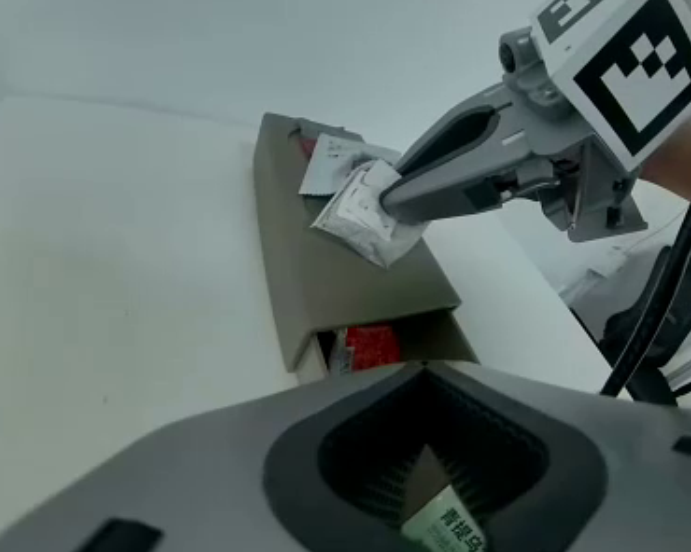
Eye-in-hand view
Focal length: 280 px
Find the depth of the surface at column 624, row 295. Use cm.
119.4 cm
How far from the camera would you say the white packet seen at column 359, row 220 is? Use cm.
18.4 cm
Which is closer: the surface at column 258, row 196, the surface at column 563, row 103?
the surface at column 563, row 103
